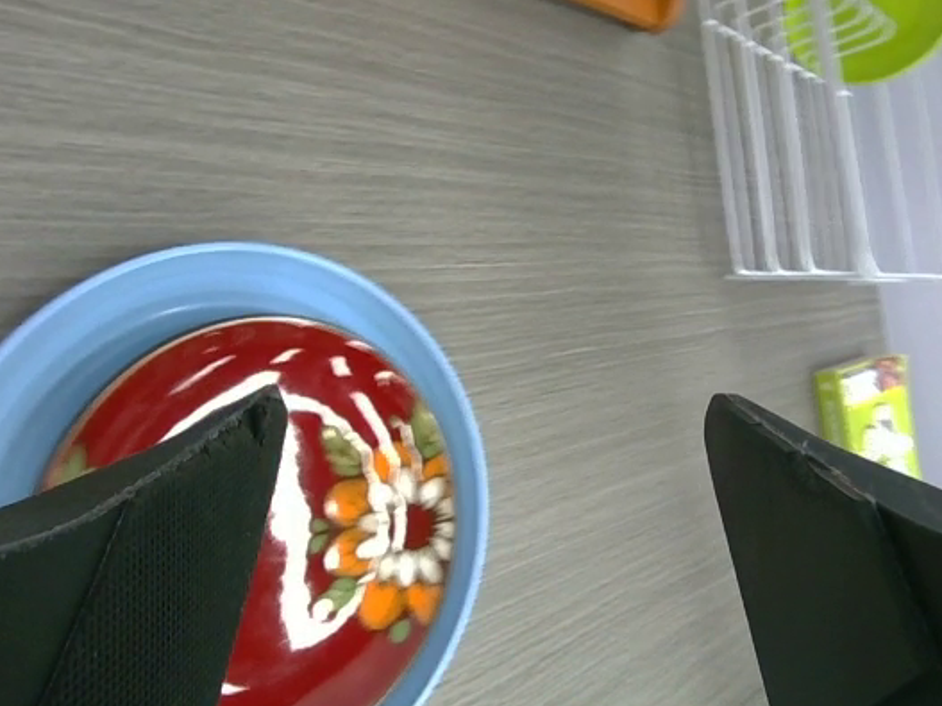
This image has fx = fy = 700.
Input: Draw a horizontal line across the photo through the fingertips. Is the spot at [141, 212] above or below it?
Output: above
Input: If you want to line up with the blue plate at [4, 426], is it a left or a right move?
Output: left
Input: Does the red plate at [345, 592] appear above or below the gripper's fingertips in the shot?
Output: below
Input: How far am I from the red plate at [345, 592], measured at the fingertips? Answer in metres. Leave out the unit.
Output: 0.163
